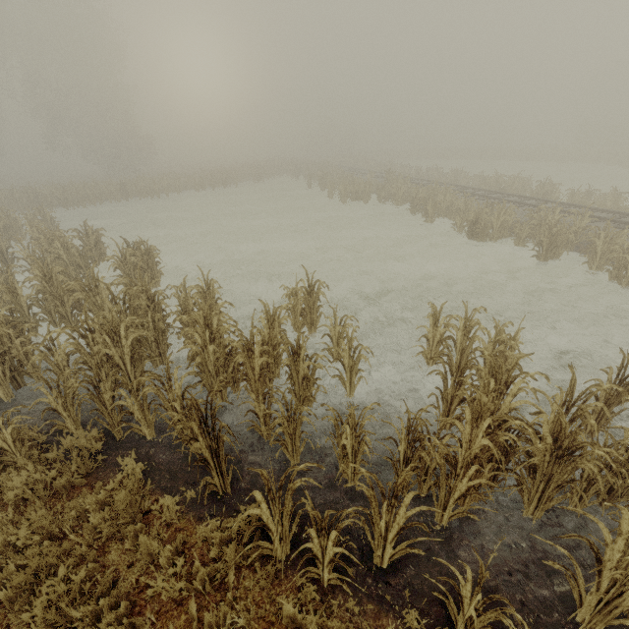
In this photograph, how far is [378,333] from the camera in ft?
27.0

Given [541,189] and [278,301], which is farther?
[541,189]

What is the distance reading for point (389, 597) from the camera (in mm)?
3350

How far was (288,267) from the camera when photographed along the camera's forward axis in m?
12.9

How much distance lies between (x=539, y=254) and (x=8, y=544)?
15.2m

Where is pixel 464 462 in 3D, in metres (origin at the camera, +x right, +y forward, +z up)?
(1.64, 3.44, -1.62)

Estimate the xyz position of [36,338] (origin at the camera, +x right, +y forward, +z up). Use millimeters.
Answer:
(-7476, 8469, -648)

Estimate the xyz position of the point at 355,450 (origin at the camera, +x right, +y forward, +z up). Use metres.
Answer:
(0.55, 4.24, -1.83)

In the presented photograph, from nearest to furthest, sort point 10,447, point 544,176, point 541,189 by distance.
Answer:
point 10,447
point 541,189
point 544,176

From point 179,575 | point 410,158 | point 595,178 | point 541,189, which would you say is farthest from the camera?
point 410,158

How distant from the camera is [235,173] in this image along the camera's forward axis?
3303cm

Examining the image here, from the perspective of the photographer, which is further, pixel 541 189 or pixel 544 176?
pixel 544 176

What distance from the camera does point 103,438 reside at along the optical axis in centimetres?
484

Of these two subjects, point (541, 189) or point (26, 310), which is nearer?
point (26, 310)

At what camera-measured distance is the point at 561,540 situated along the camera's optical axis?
152 inches

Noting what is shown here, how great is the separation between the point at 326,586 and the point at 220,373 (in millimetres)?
3567

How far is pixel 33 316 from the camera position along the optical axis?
8.50m

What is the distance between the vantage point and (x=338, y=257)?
1389 centimetres
